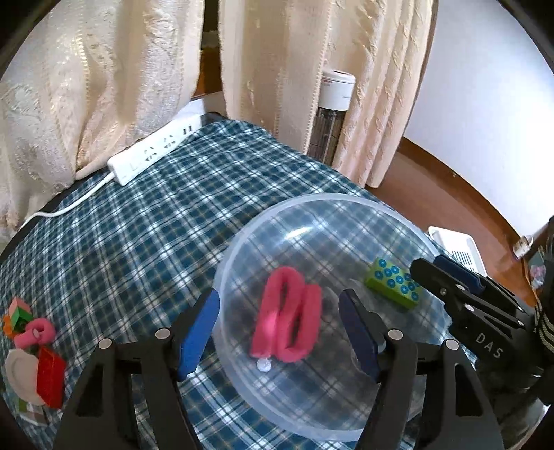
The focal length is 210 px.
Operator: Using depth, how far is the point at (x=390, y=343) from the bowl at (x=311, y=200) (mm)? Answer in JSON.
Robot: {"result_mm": 166}
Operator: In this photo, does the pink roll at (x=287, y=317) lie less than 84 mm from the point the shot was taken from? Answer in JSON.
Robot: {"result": false}
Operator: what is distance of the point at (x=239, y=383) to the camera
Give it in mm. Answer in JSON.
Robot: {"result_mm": 110}
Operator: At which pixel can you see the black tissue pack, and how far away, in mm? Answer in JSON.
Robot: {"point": null, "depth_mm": null}
